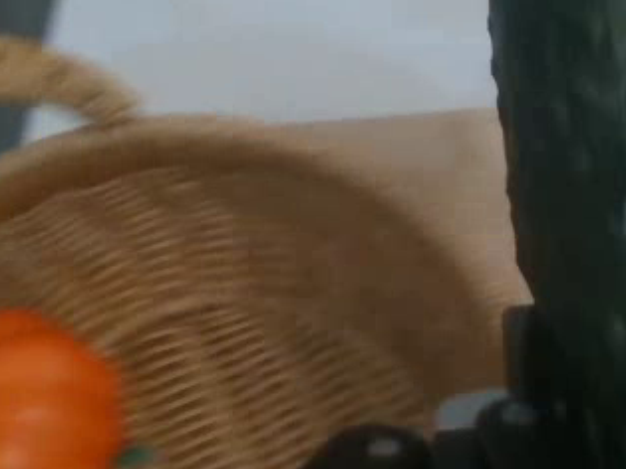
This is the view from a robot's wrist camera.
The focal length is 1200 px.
Query: Assess if point (346, 134) is at a larger distance from the camera than the orange tomato at pixel (0, 434).
Result: Yes.
Query: Which of point (352, 18) or point (235, 267) is the shorter distance from the camera?
Result: Point (235, 267).
Query: please estimate depth for point (169, 436)
Give it in m.
Result: Approximately 0.329 metres.
Query: How far does the camera sit from point (80, 241) in m?
Result: Approximately 0.330 metres.
Query: Who is nearer to the camera, point (396, 136) or point (82, 229)?
Result: Point (82, 229).
